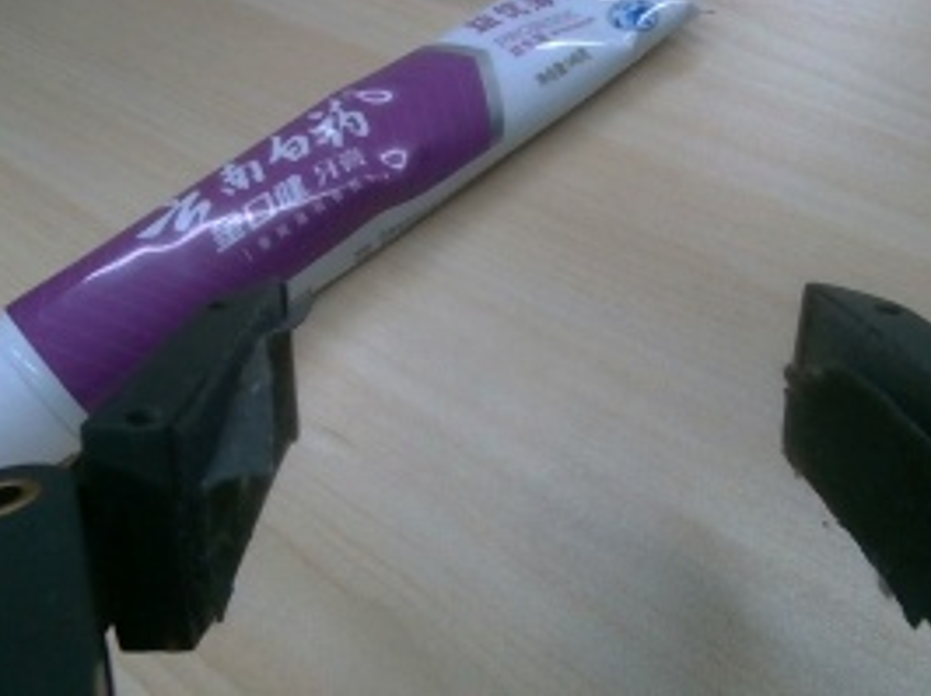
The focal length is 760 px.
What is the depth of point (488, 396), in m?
0.152
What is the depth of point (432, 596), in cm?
13.2
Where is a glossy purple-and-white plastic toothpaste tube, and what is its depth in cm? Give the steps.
Position in the image: (306, 204)
Edge pixels: (250, 147), (334, 276)
Size in pixels = √((334 - 250)² + (276 - 147)²) = 154 px
True size ≈ 3.1 cm
Depth = focal length × true size / size in pixels = 760 × 3.1 / 154 = 15.3 cm
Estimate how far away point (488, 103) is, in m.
0.171
